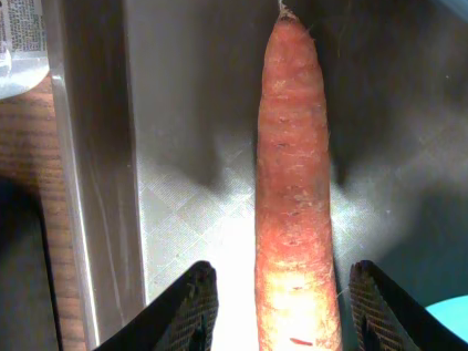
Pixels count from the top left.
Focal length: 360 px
Getting the fingertips onto the carrot seen at (x=295, y=289) requires moving 0.5 centimeters to the right, 0.6 centimeters down and 0.2 centimeters forward.
